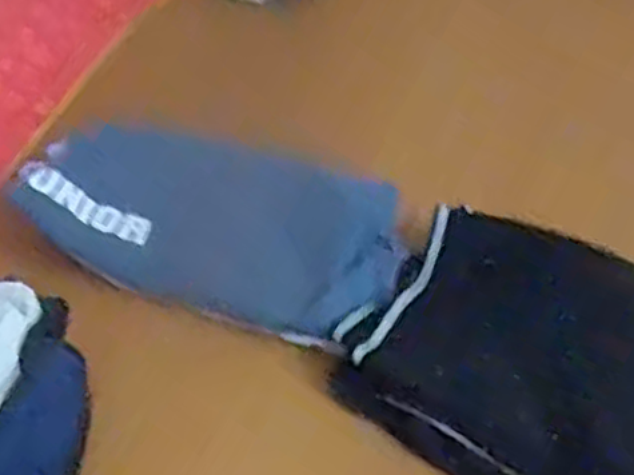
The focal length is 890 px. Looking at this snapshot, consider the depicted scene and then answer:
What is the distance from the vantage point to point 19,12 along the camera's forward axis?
3.560 feet

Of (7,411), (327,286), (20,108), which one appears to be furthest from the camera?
(20,108)

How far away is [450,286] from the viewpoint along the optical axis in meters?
0.887

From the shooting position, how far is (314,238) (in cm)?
89.8

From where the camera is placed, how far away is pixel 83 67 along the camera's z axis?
1.119 m

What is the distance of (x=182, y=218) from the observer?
947 millimetres

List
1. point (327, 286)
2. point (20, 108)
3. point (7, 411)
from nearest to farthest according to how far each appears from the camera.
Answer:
1. point (7, 411)
2. point (327, 286)
3. point (20, 108)

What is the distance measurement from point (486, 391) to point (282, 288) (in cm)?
22.4

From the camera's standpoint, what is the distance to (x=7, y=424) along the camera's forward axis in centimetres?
78.9

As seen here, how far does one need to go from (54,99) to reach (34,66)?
4.6 centimetres

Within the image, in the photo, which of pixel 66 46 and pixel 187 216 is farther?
pixel 66 46

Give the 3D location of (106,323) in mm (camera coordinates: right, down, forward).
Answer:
(-224, 91, 934)

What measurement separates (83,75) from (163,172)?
0.822ft

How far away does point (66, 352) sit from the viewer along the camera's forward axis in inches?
33.92

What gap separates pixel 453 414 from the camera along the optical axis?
0.837 m

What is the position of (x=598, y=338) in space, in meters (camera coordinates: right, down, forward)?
(0.263, 0.094, 0.837)

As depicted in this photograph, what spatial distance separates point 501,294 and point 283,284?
216 mm

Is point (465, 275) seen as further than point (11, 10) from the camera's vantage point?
No

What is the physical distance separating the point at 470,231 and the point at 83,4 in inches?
23.28

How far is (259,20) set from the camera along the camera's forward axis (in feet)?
4.085

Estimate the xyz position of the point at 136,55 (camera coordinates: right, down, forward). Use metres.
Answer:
(-0.238, -0.241, 1.166)

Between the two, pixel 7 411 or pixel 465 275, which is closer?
pixel 7 411
